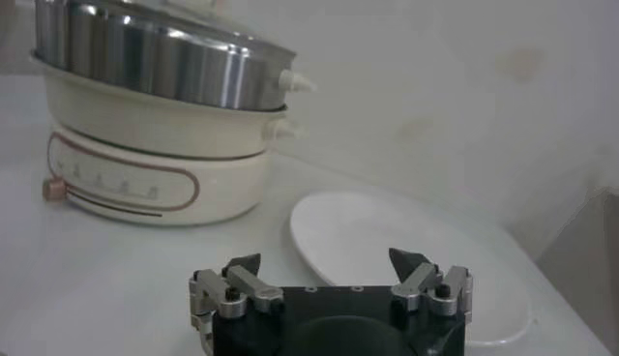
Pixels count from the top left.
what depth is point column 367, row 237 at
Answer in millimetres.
Around 466 mm

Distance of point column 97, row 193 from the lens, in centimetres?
Around 32.9 cm

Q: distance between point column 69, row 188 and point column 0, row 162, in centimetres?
Around 16.5 cm

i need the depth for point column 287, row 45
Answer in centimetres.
Around 68.9 cm

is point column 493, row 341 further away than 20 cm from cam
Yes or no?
Yes

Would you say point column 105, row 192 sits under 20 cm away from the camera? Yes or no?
No

